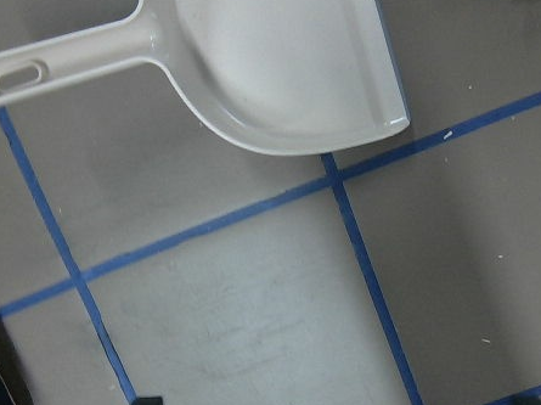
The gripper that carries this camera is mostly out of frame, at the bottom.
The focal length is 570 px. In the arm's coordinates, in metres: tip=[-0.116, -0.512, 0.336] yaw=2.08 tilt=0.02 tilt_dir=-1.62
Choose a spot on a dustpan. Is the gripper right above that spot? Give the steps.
Dustpan: at (276, 57)
Where the gripper would land: (326, 233)
Offset right in the image: about -0.039 m
Offset up in the image: about 0.142 m
Image right, in the arm's axes = (cos(yaw), sin(yaw)) = (cos(2.08), sin(2.08)) = (-0.487, 0.873)
Image up, in the arm's axes = (-sin(yaw), cos(yaw)) = (-0.873, -0.487)
Move = offset right * image right + offset up * image up = -0.039 * (-0.487, 0.873) + 0.142 * (-0.873, -0.487) = (-0.105, -0.103) m
Target = tip + move = (-0.116, -0.512) + (-0.105, -0.103) = (-0.221, -0.615) m
Length of the move = sqrt((-0.105)^2 + (-0.103)^2) = 0.147 m
Lined up (within 0.02 m)? 0.147 >= 0.02, so no
